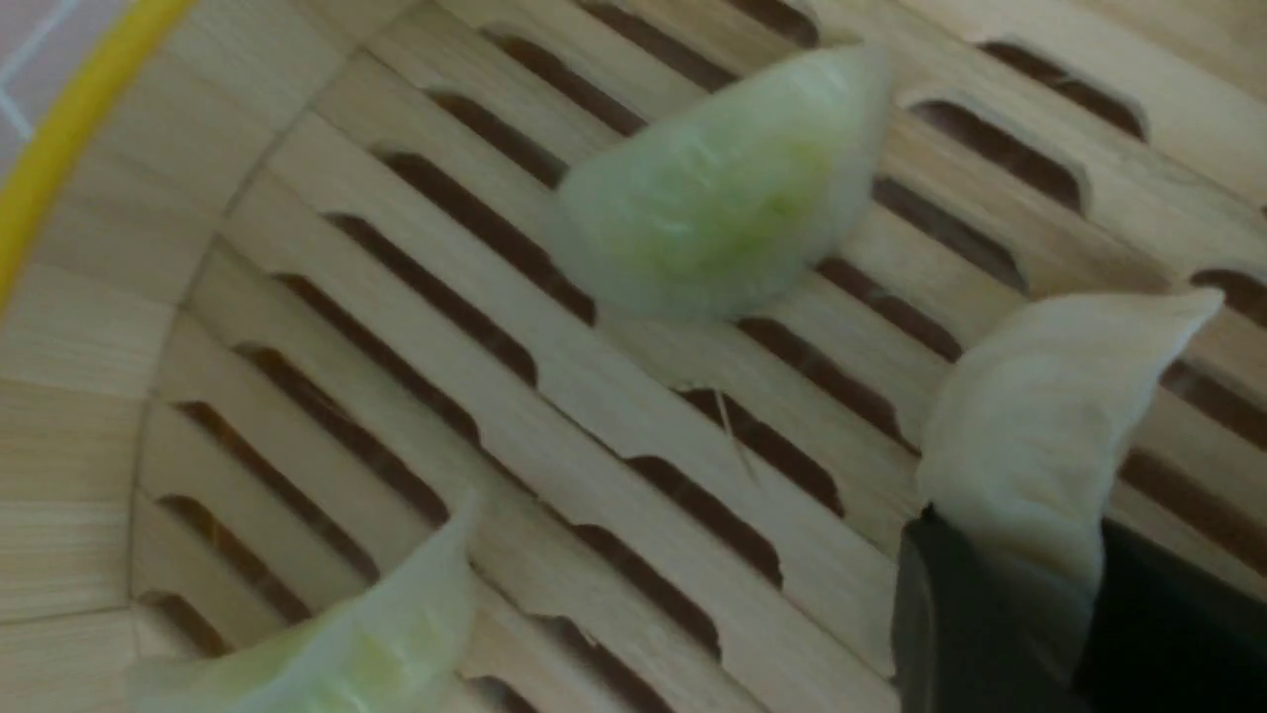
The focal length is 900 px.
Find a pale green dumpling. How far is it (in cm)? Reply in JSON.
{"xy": [706, 211], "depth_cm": 12.9}
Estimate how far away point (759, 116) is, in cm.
12.5
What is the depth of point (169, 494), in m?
0.15
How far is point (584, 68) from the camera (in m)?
0.15
